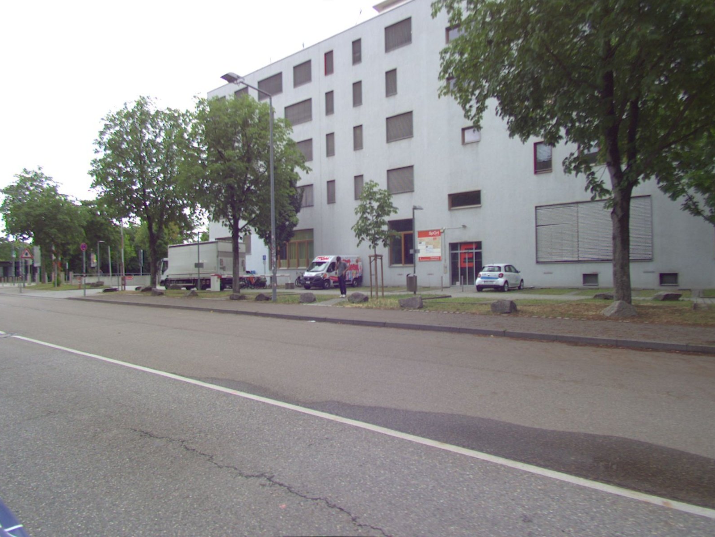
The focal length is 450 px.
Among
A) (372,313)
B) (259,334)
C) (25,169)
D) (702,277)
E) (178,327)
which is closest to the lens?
(259,334)

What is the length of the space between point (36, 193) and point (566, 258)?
40.2m

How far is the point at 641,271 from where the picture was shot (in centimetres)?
2497

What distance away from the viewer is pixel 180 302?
720 inches

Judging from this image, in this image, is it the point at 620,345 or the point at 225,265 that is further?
the point at 225,265

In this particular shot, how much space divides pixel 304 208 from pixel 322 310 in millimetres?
26467

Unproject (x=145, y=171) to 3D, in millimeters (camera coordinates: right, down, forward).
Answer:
(-11501, -5120, 23519)

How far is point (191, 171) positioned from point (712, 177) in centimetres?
2144

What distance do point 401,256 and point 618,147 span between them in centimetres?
2446

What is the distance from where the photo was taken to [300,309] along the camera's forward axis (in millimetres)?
14300

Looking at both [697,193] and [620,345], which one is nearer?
[620,345]

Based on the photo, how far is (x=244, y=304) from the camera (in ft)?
55.1

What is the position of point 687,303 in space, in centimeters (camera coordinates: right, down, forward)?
(833, 86, 1185)

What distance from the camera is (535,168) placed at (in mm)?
28221

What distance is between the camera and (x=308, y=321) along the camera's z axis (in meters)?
12.4

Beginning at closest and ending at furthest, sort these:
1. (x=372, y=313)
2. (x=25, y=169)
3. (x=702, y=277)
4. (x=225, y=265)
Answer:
(x=372, y=313) → (x=702, y=277) → (x=225, y=265) → (x=25, y=169)

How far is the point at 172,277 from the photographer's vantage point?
33.7 metres

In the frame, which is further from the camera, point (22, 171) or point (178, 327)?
point (22, 171)

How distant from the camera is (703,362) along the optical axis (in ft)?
21.7

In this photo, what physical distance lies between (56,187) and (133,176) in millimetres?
23623

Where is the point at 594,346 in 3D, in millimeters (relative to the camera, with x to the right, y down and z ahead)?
(4066, 1305, 7950)

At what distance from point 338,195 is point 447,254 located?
426 inches

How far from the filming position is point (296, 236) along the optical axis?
1596 inches
